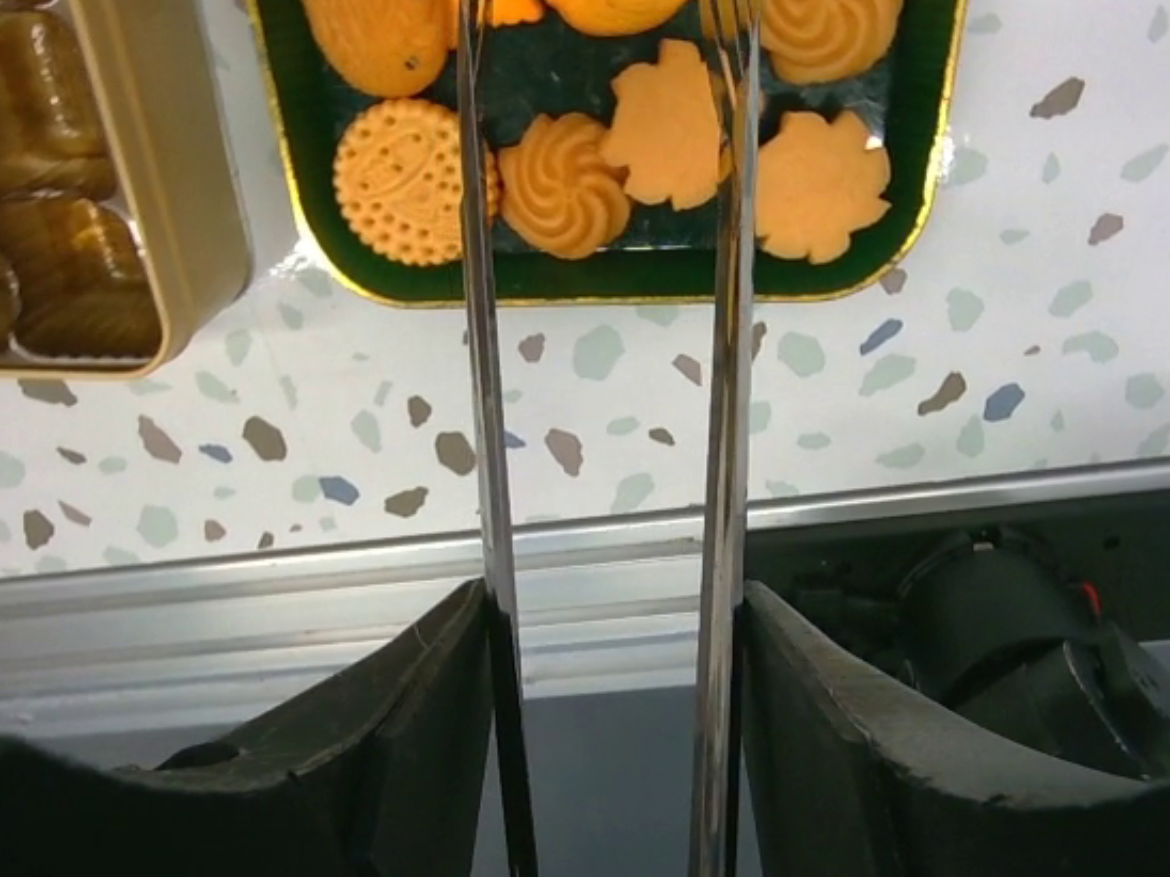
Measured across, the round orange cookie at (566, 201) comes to 1.3 inches.
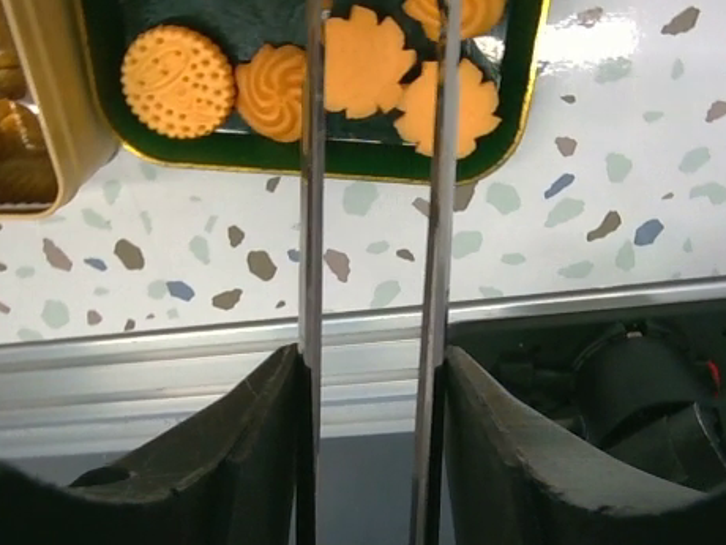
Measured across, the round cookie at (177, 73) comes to 1.9 inches.
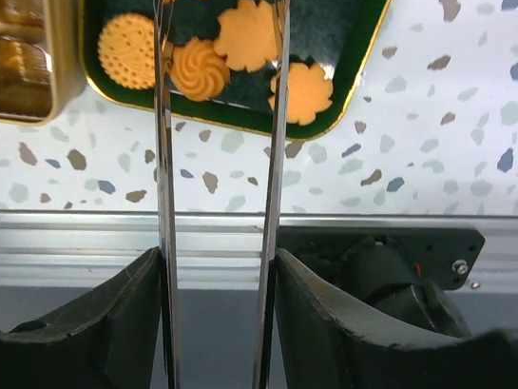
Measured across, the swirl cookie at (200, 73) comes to 1.4 inches.
